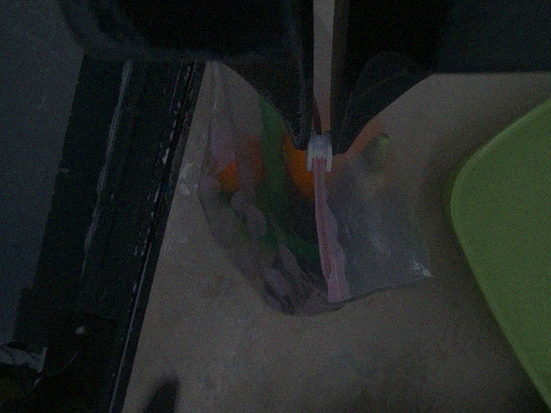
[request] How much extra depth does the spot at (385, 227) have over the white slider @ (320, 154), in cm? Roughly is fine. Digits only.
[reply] 3
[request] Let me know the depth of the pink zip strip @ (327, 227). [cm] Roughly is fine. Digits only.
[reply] 14
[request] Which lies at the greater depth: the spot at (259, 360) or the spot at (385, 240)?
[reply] spot at (259, 360)
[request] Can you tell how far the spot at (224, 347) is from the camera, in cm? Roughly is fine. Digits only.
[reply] 46
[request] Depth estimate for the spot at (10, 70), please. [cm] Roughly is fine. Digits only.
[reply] 41
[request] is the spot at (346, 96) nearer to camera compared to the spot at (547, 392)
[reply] Yes.
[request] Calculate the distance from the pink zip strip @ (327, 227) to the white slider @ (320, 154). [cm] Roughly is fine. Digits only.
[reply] 3
